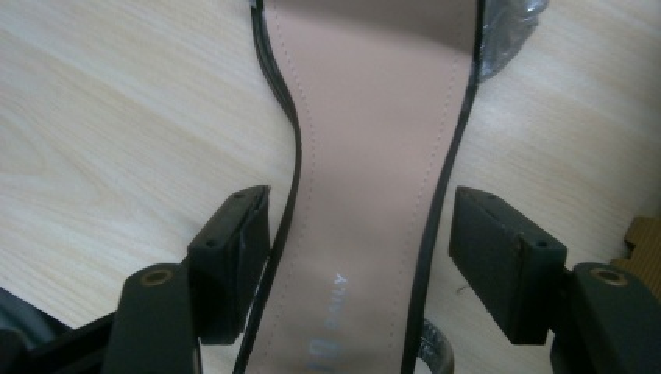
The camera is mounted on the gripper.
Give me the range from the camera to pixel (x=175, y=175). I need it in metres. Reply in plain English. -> 0.147 metres, roughly.
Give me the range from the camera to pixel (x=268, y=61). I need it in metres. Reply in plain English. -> 0.129 metres, roughly.
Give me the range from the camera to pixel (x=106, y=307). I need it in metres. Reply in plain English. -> 0.157 metres, roughly.
